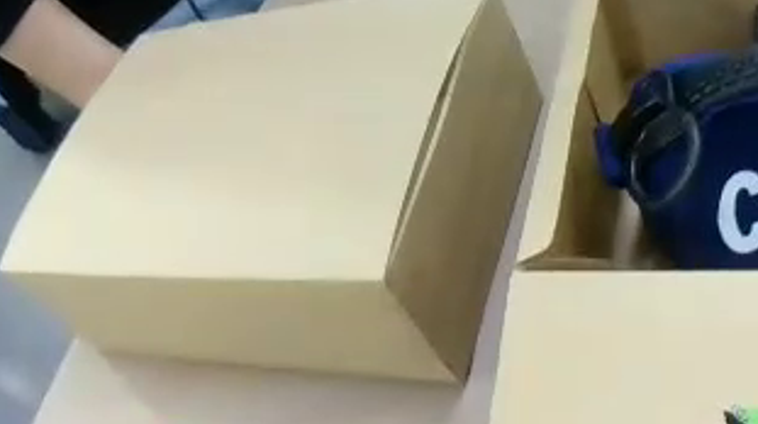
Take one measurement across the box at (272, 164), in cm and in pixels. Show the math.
Actual size ~ 18.3 cm
Edges: (256, 363), (285, 11)
Size in pixels = sqrt((285 - 256)**2 + (363 - 11)**2) = 353 px
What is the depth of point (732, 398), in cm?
26.4
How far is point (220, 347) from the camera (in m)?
0.419
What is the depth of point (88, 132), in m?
0.457
